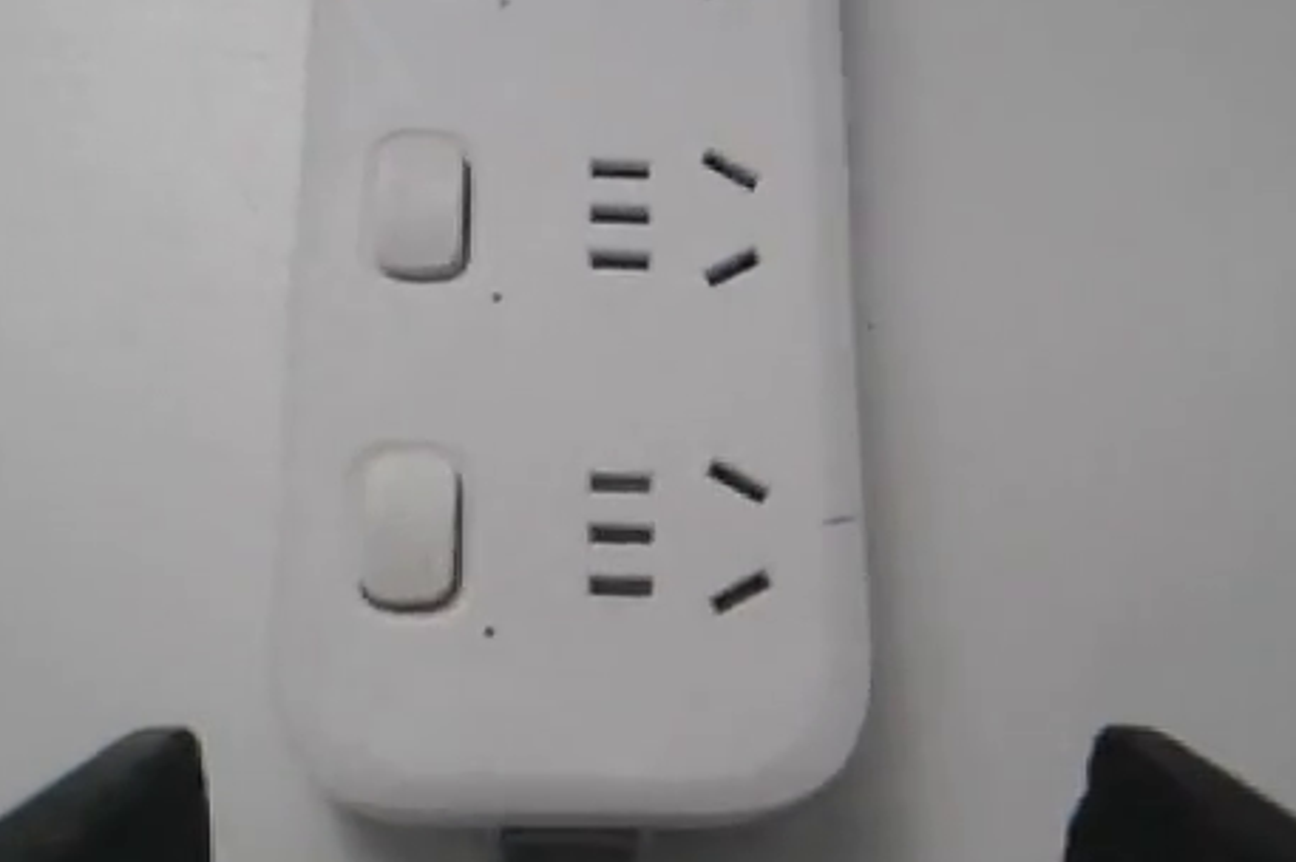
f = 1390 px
Input: How wide must the gripper open to fit around the switch at column 412, row 528?
Output: 1.2 cm.
Input: Can you tell how far the switch at column 412, row 528 is from the camera?
Options: 16.8 cm | 9.7 cm
Output: 16.8 cm
Input: What's the real length of the switch at column 412, row 528, longest dimension?
Output: 2.0 cm.
Input: depth from camera for the power strip at column 585, row 463
Options: 9.5 cm | 31.1 cm | 56.3 cm | 17.2 cm
Output: 17.2 cm
